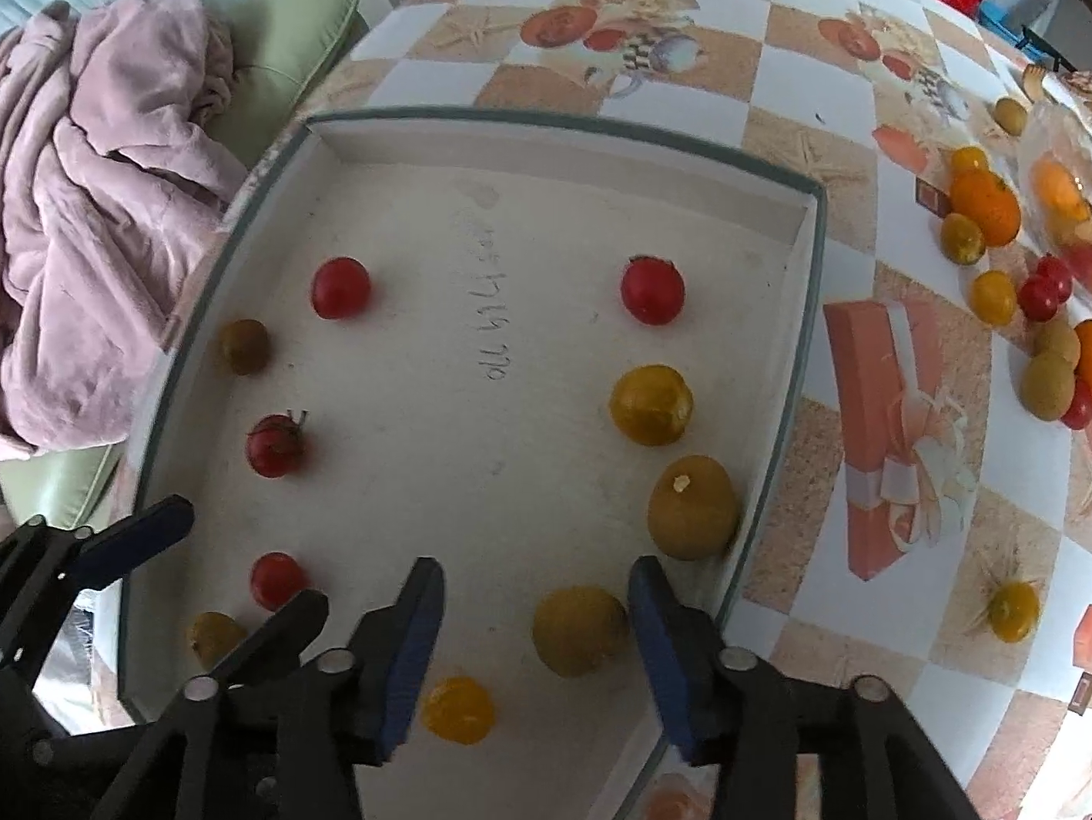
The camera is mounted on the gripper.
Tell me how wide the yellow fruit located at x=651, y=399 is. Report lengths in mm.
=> 23
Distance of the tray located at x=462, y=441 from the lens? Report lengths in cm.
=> 15.1
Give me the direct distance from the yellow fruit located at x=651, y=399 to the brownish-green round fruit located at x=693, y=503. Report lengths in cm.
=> 3.0
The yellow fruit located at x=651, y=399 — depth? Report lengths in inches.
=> 4.9
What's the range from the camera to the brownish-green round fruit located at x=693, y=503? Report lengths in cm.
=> 11.4
